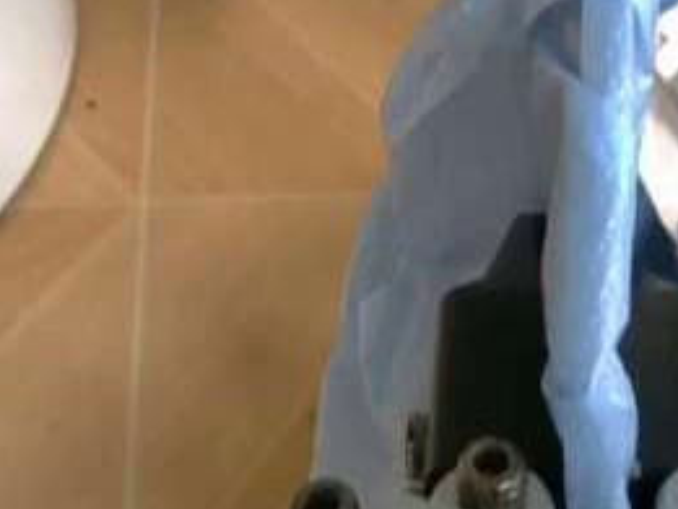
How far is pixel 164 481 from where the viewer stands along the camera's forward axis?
46.7cm

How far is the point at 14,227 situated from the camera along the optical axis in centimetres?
52.6

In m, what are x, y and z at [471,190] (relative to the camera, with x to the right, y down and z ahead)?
(0.020, -0.007, 0.126)

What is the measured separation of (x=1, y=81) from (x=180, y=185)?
0.353ft

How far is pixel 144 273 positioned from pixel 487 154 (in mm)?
417

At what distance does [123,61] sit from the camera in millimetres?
582

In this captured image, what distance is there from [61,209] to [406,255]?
433 mm

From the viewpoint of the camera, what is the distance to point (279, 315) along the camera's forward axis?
509mm

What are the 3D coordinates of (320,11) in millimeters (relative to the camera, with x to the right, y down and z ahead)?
(-10, -129, 611)

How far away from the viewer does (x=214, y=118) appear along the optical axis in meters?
0.57

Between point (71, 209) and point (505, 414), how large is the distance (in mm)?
462

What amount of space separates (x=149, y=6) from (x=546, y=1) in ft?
1.74

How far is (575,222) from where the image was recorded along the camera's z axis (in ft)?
0.33

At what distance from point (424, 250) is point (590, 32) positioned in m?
0.04

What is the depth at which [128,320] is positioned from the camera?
0.51m

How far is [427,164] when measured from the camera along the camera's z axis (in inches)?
5.13

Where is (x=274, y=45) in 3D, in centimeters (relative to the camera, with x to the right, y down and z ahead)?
(-4.1, -10.7, 59.4)

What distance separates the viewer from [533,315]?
4.46 inches
